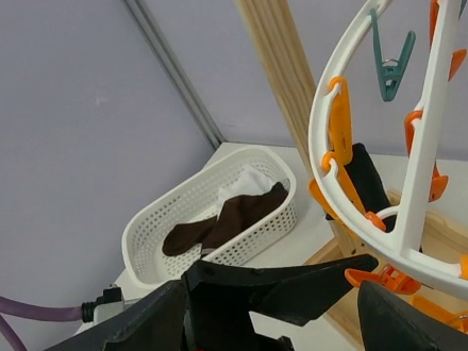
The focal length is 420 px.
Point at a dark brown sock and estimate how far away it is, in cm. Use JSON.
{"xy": [184, 236], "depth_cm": 88.4}
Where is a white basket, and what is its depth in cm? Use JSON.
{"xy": [189, 202], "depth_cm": 90.7}
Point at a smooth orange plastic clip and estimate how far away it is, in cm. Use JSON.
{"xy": [340, 112], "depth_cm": 29.4}
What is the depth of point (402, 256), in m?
0.182
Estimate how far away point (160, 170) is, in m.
0.998
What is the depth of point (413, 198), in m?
0.197
